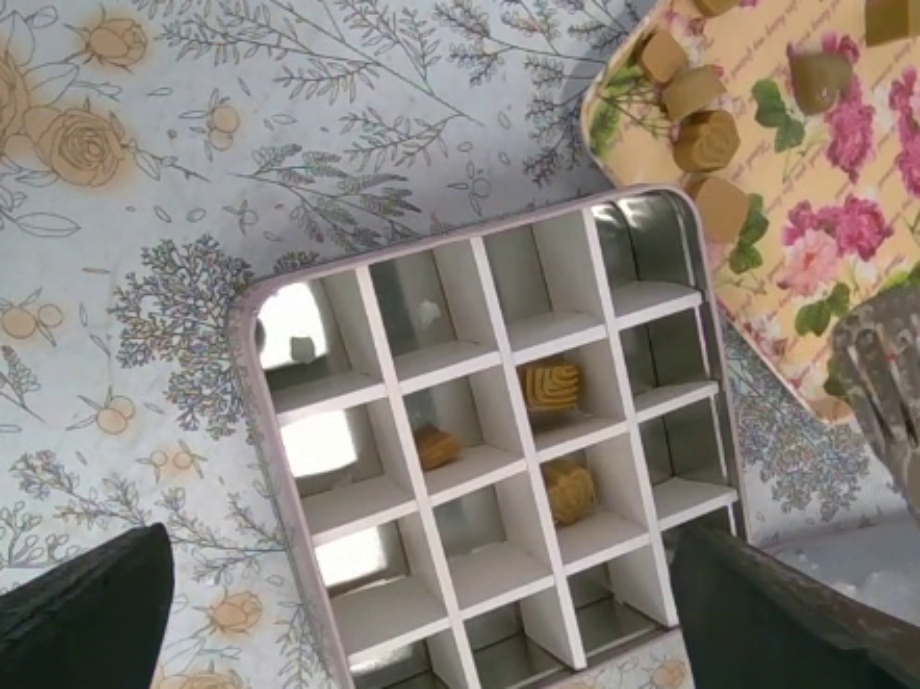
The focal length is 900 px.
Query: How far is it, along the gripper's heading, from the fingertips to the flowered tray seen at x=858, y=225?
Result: 11 in
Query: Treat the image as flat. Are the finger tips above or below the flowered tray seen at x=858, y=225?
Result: below
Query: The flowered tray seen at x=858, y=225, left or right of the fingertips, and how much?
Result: 8 in right
